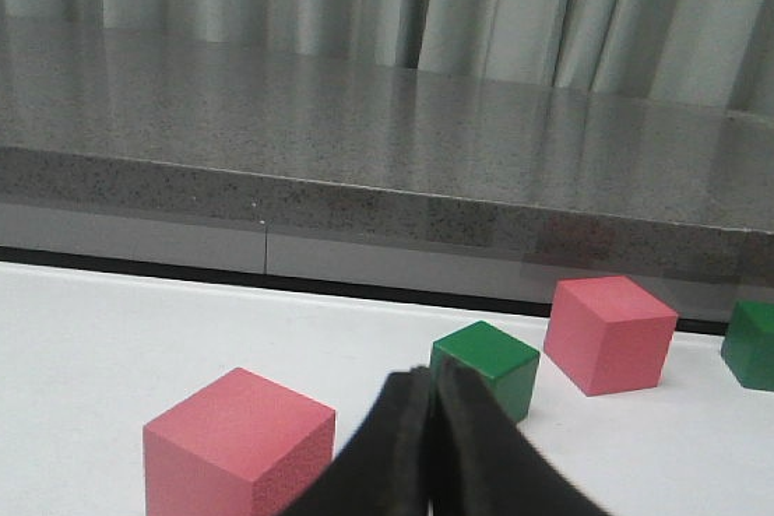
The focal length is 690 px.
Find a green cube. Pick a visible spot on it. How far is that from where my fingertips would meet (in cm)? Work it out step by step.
Where the fingertips would meet: pixel (428, 454), depth ~ 11.6 cm
Green cube: pixel (506, 362), depth ~ 40.6 cm
Ahead = object depth - fingertip depth = 40.6 - 11.6 = 29.0 cm
Right of the fingertips ~ 4.5 cm
Down from the fingertips ~ 2.9 cm
Distance = sqrt(ahead**2 + right**2 + down**2) = sqrt(29.0**2 + 4.5**2 + 2.9**2) = 29.5 cm
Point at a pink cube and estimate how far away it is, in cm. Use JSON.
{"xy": [245, 443], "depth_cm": 29.9}
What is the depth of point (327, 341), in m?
0.495
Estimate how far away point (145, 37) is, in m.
1.032
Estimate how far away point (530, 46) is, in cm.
109.3
